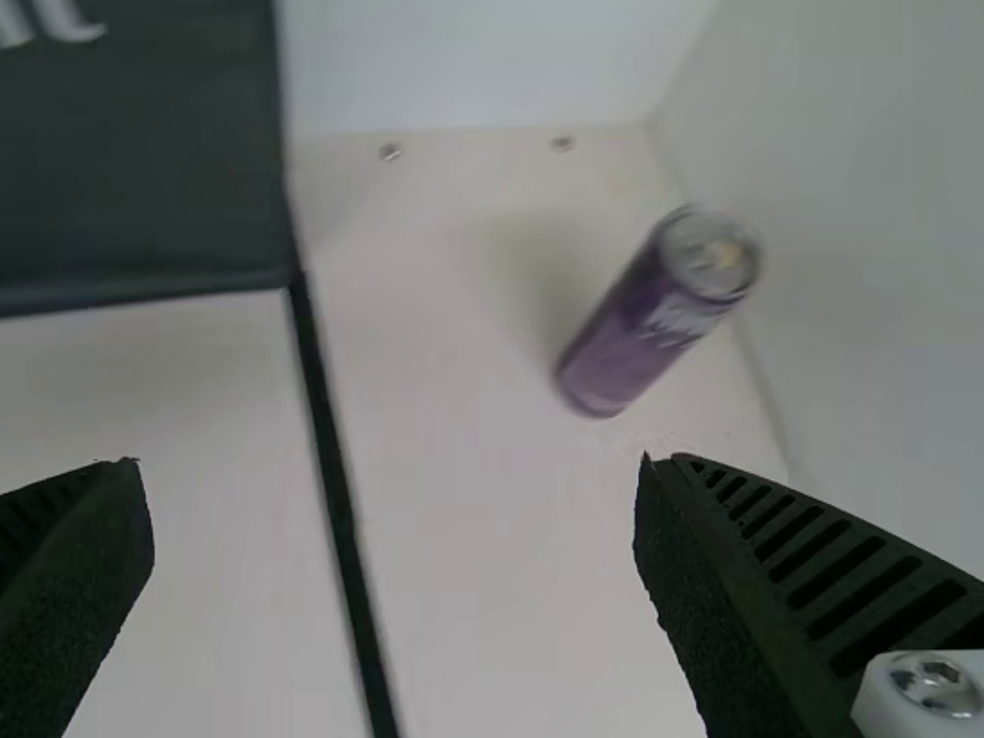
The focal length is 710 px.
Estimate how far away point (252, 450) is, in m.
0.419
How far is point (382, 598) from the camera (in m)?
0.401
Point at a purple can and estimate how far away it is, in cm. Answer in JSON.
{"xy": [637, 339], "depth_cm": 38.6}
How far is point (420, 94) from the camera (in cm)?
50.5
